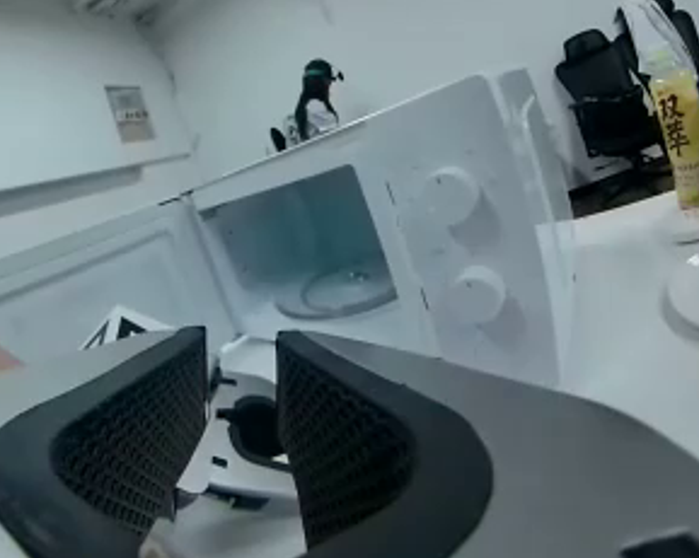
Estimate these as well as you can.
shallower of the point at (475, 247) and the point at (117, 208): The point at (475, 247)
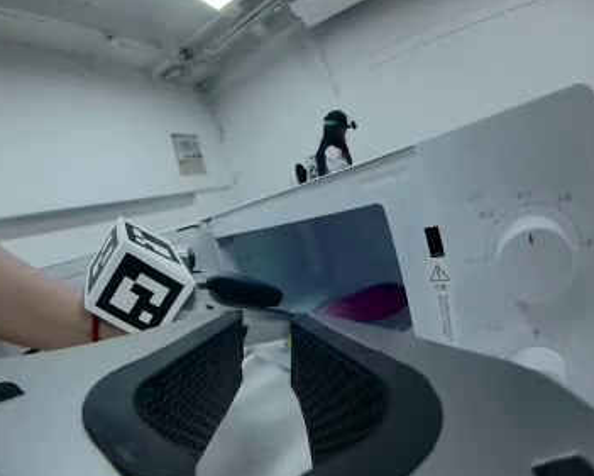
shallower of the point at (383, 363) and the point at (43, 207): The point at (383, 363)
